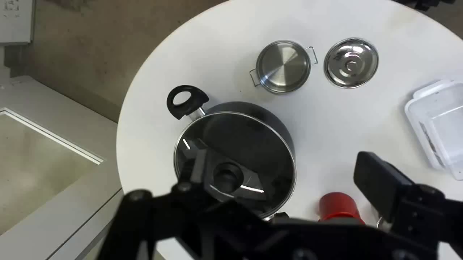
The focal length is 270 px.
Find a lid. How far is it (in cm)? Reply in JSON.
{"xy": [351, 60], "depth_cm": 50.0}
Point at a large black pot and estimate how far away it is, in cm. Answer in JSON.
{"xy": [238, 132], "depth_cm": 49.9}
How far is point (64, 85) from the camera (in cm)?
165.3
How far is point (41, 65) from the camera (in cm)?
164.9
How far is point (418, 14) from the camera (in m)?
0.448
